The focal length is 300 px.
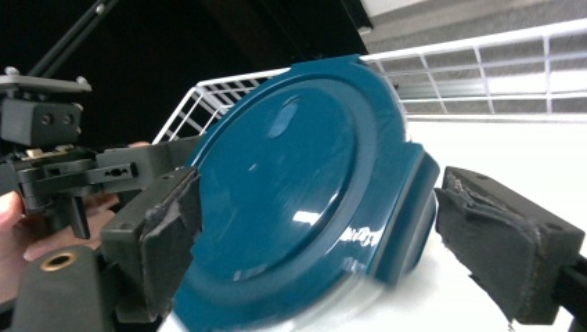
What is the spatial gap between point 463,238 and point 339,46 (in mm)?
1512

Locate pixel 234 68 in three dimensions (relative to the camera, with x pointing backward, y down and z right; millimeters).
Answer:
(-1212, -392, -235)

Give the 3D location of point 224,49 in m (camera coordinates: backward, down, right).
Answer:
(-1.168, -0.454, -0.264)

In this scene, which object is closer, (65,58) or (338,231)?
(338,231)

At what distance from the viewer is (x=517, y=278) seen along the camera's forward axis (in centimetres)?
6.3

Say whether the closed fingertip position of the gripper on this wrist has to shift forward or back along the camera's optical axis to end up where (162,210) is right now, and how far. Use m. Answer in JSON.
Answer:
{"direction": "back", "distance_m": 0.040}

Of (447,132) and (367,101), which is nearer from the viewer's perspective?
(367,101)

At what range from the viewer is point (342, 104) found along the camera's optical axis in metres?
0.140

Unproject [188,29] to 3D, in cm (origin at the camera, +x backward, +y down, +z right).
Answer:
(-104.7, -47.6, -36.3)

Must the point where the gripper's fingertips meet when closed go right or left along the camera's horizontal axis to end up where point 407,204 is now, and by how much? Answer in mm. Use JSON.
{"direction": "right", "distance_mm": 29}

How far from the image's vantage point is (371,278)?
96mm

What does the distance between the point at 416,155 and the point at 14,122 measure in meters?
0.231

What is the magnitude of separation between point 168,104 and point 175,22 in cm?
27.3

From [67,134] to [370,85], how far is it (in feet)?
0.676

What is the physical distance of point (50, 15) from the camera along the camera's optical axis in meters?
0.776

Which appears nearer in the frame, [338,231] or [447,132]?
[338,231]

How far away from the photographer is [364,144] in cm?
12.2

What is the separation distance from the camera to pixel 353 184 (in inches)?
4.55

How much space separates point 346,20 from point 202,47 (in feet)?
2.172

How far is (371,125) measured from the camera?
0.409 feet

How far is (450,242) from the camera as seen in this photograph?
3.41 inches

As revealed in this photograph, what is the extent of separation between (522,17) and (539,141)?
1.535 meters

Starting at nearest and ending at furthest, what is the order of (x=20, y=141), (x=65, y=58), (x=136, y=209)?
1. (x=136, y=209)
2. (x=20, y=141)
3. (x=65, y=58)

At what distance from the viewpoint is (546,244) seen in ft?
0.185

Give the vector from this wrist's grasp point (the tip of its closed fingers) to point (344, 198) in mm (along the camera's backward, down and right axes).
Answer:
(-3, 6, 11)

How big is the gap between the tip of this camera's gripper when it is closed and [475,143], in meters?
0.112

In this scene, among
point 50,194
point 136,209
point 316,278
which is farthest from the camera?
point 50,194
